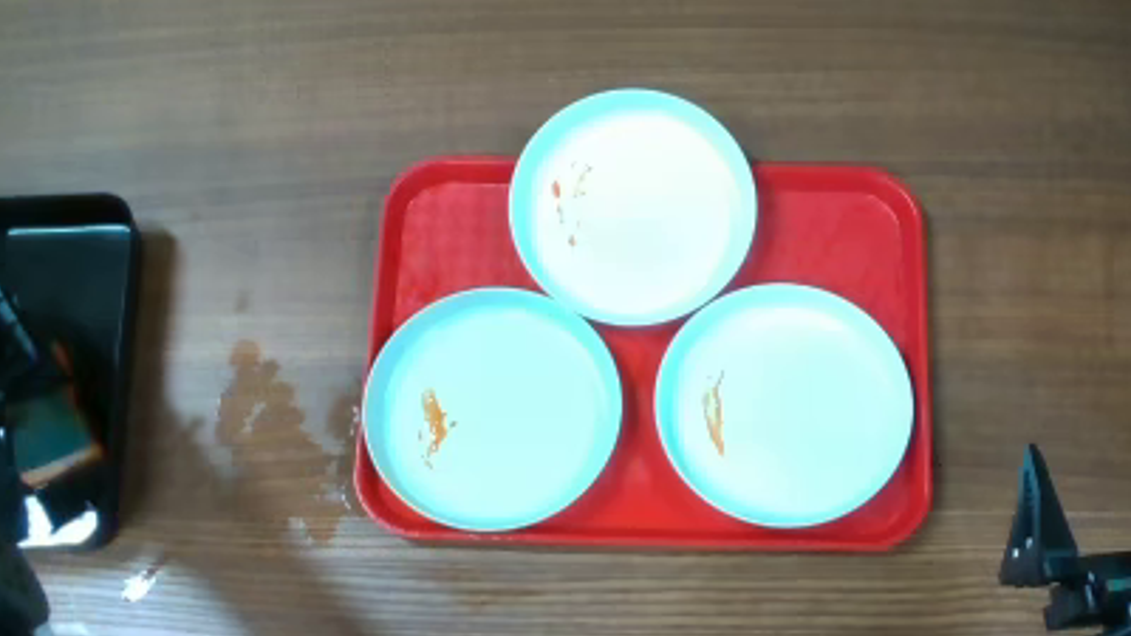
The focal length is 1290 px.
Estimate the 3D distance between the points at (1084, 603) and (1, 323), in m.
0.68
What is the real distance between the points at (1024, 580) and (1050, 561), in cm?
3.0
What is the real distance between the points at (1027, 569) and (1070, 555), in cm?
2.7
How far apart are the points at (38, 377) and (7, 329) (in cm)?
3.6
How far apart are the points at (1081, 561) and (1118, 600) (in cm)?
2.8
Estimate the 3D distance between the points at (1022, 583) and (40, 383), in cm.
62.4
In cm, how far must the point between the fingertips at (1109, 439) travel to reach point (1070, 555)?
9.8
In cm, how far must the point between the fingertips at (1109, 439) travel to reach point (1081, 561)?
9.8
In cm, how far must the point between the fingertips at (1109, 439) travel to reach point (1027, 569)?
10.2
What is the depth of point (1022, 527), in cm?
73.4
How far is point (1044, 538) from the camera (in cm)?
68.5
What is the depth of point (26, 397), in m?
0.83
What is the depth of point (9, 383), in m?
0.82
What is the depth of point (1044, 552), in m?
0.68
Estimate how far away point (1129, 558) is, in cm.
68.1
